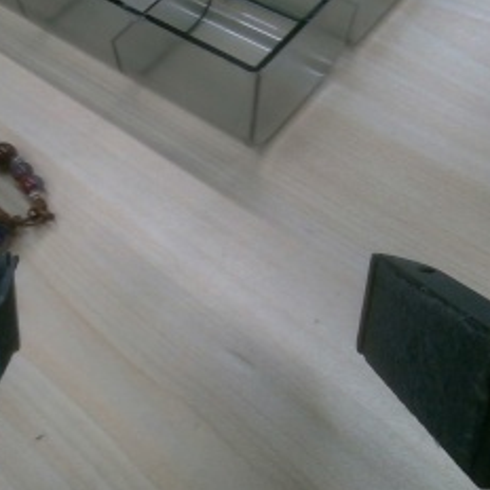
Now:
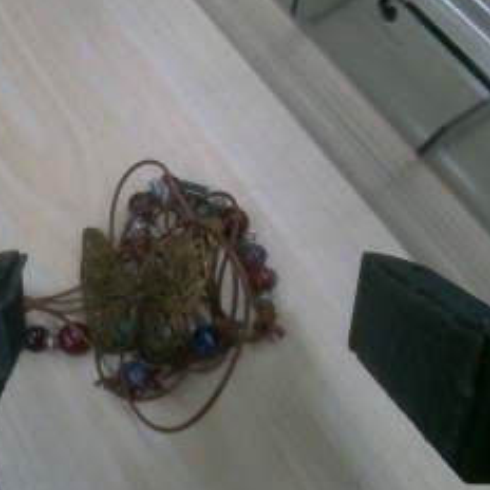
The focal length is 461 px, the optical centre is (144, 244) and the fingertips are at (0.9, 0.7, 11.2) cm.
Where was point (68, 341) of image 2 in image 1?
out of view
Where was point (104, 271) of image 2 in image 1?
out of view
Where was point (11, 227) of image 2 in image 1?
out of view
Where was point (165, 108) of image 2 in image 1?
out of view
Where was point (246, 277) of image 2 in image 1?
[19, 186]
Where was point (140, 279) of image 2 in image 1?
out of view
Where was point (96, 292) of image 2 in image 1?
out of view
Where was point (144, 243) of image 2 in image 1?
out of view
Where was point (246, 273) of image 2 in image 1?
[18, 183]
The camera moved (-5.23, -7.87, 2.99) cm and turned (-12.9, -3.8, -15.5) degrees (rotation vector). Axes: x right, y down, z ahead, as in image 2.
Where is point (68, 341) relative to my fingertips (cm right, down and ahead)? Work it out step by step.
Same point in image 1: out of view, so can't triangulate
Estimated depth: about 13.1 cm
Right of the camera = (x - centre x) * depth / focal length = (68 - 144) * 13.1 / 461 = -2.2 cm
Down from the camera = (y - centre y) * depth / focal length = (341 - 244) * 13.1 / 461 = 2.8 cm
From the fingertips = (right, down, depth) - fingertips = (-2.2, 2.8, 13.1) - (0.9, 0.7, 11.2) = (-3.1, 2.1, 1.9) cm
Between the fingers? no
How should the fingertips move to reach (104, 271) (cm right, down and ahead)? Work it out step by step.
Same point in image 1: out of view, so can't triangulate
Estimated depth: about 13.3 cm
Right of the camera = (x - centre x) * depth / focal length = (104 - 144) * 13.3 / 461 = -1.2 cm
Down from the camera = (y - centre y) * depth / focal length = (271 - 244) * 13.3 / 461 = 0.8 cm
From the fingertips = (right, down, depth) - fingertips = (-1.2, 0.8, 13.3) - (0.9, 0.7, 11.2) = (-2.1, 0.1, 2.1) cm
Between the fingers? no
